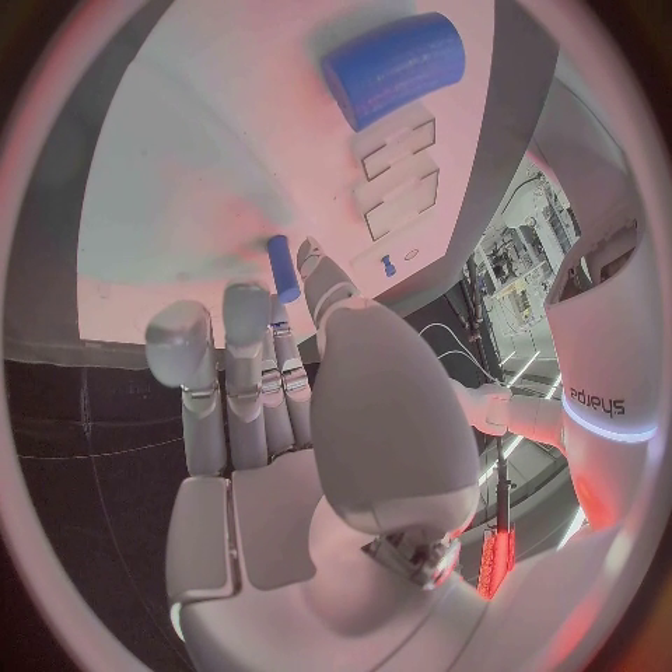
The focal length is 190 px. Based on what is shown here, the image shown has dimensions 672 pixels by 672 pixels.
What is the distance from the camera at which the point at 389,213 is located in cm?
13.9

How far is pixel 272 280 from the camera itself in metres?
0.194

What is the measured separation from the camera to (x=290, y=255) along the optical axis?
13.3 cm

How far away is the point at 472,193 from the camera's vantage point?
0.176 m

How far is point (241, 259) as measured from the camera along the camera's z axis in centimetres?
15.0

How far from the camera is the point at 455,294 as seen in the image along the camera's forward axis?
2.198 feet

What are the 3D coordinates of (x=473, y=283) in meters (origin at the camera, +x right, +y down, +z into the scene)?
(0.548, -0.158, 0.584)

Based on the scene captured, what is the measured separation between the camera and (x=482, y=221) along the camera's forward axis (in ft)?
0.834

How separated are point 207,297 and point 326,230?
0.429ft

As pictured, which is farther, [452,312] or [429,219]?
[452,312]

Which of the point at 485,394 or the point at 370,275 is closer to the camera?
the point at 370,275

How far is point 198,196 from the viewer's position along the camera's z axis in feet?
0.281

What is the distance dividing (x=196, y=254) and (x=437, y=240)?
1.011ft

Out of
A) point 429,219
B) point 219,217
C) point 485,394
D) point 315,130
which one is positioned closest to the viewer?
point 315,130

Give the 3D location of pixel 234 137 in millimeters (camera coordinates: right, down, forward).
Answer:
(-49, -82, 70)

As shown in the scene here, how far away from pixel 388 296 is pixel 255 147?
360 millimetres

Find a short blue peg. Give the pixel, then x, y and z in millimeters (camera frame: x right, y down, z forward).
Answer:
(283, 268), at (-32, -37, 125)

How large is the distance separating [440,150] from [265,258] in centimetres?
17.2
